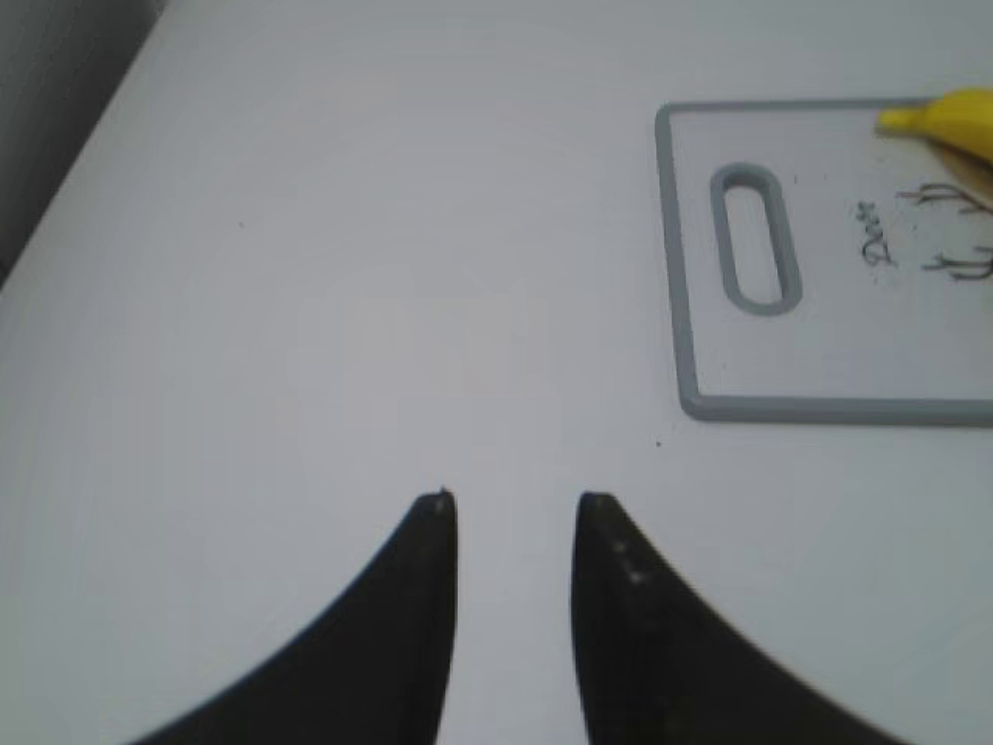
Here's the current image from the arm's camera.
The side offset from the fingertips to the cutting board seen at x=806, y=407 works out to 14.4 cm to the right.
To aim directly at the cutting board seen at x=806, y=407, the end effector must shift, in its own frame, down.
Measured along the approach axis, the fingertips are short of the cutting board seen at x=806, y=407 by 23.7 cm.
